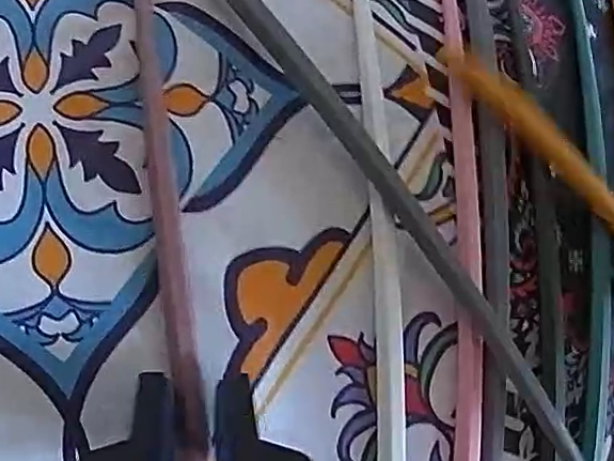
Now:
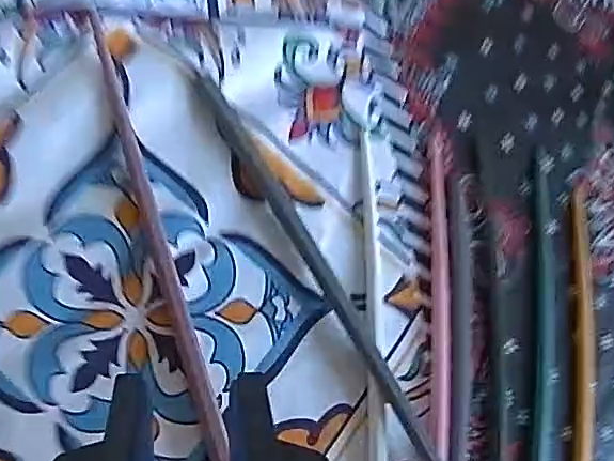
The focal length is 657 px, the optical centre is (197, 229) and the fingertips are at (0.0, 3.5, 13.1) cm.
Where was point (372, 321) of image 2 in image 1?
[370, 118]
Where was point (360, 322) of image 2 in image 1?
[354, 120]
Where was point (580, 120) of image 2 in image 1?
out of view
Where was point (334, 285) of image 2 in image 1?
[315, 77]
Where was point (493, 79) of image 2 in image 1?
out of view
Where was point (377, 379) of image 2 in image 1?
[383, 193]
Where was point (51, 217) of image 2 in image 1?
out of view
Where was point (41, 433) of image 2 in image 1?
out of view
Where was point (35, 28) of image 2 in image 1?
out of view
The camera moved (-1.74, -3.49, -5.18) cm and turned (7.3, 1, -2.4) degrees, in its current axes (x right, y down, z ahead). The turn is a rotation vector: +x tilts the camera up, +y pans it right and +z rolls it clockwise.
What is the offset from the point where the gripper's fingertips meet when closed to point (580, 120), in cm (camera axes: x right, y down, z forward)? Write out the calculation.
Same point in image 1: out of view, so can't triangulate
Depth ≈ 26.3 cm
Right of the camera ≈ 17.6 cm
Down from the camera ≈ -5.0 cm
From the fingertips = (right, down, depth) - fingertips = (17.6, -5.0, 26.3) - (0.0, 3.5, 13.1) = (17.6, -8.5, 13.2) cm
Would the fingertips close on that exact spot? no
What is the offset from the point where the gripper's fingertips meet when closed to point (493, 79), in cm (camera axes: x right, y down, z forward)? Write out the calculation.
Same point in image 1: out of view, so can't triangulate
Depth ≈ 25.4 cm
Right of the camera ≈ 12.6 cm
Down from the camera ≈ -6.3 cm
From the fingertips = (right, down, depth) - fingertips = (12.6, -6.3, 25.4) - (0.0, 3.5, 13.1) = (12.6, -9.8, 12.3) cm
Would the fingertips close on that exact spot? no
